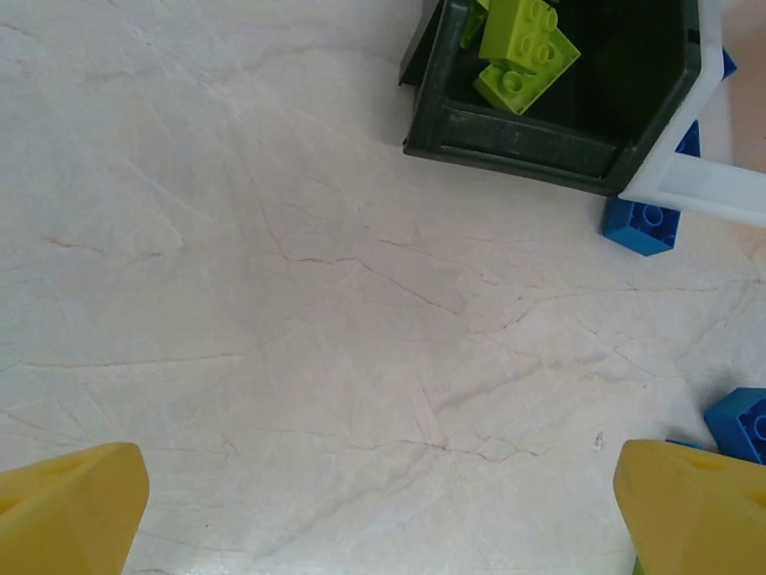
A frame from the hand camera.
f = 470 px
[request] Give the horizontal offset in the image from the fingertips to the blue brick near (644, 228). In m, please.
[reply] right: 0.15m
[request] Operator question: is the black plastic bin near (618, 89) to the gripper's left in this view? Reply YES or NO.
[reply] NO
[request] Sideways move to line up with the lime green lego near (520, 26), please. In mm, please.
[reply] right: 71mm
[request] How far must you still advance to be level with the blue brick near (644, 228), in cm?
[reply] approximately 18cm
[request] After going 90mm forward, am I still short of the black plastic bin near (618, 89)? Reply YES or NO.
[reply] YES
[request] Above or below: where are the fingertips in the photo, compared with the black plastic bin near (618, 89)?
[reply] below
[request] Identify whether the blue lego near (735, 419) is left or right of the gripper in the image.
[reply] right
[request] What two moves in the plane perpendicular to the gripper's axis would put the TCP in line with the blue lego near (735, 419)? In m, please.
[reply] right: 0.19m and down: 0.10m
